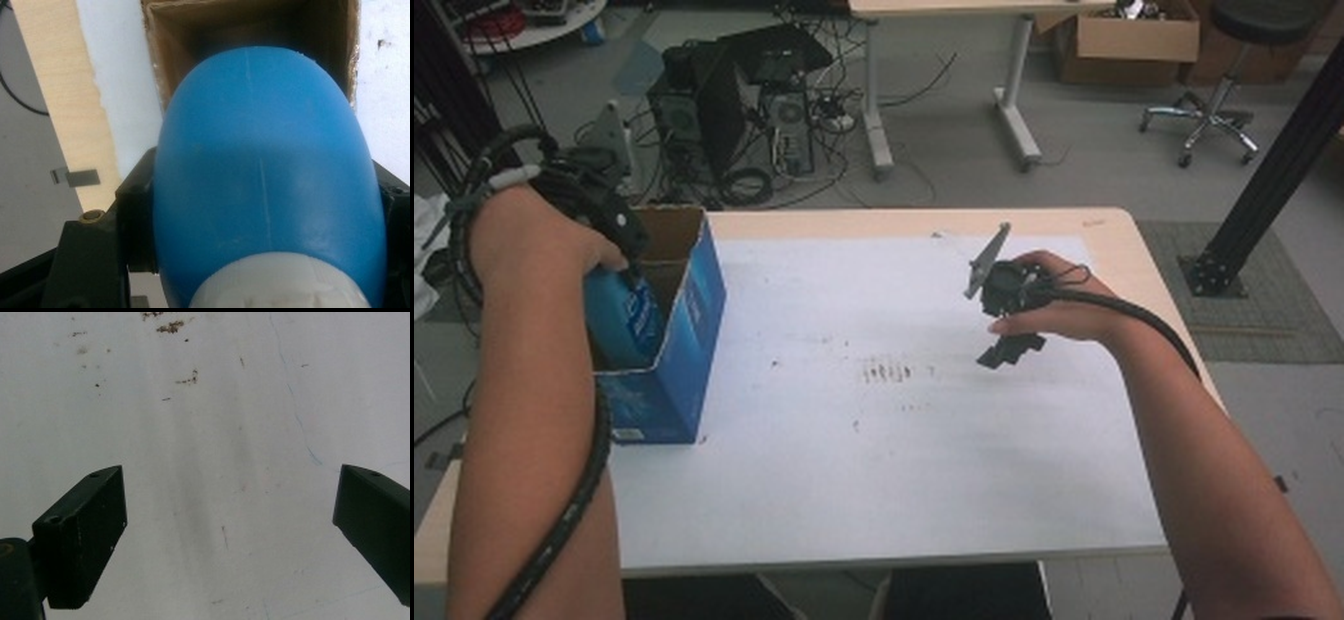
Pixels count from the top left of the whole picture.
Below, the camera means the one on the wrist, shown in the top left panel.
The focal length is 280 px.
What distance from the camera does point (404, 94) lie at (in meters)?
0.274

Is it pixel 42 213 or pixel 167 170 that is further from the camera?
pixel 42 213

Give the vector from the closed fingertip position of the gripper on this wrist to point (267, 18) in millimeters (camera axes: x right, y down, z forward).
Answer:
(42, -137, 150)

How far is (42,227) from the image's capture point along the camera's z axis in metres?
1.219

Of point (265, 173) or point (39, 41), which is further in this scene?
point (39, 41)

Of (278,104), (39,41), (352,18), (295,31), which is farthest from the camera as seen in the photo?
(39,41)

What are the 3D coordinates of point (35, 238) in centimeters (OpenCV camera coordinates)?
(-72.5, 36.0, 124.2)

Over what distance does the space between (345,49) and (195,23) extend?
111mm

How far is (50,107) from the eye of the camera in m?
0.360

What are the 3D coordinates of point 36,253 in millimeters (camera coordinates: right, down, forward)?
(-734, 434, 1265)

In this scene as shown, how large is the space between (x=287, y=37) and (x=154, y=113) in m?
0.167

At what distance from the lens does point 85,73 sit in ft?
1.114

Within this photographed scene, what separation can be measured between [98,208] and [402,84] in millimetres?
401

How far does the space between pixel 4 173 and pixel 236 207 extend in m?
1.365

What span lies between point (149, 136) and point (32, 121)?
3.078 ft

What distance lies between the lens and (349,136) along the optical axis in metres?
0.073

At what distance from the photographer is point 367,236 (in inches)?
2.53

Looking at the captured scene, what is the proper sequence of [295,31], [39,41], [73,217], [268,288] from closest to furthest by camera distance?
[268,288] < [295,31] < [39,41] < [73,217]

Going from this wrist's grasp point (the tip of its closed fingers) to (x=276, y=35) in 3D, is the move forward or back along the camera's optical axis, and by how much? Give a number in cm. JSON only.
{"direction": "forward", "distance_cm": 16.4}

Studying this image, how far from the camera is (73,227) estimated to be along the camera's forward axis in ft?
0.230

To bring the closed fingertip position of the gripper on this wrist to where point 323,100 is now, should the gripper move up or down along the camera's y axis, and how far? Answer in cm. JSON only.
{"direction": "up", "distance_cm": 2.3}

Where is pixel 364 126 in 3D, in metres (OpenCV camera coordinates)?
(0.174, -0.030, 0.290)

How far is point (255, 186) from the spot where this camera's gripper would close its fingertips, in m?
0.048

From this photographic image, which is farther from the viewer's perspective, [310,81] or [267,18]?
[267,18]

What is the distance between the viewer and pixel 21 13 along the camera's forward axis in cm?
33.1

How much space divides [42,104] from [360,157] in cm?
117.4

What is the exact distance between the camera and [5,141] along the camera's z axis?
111.9 cm
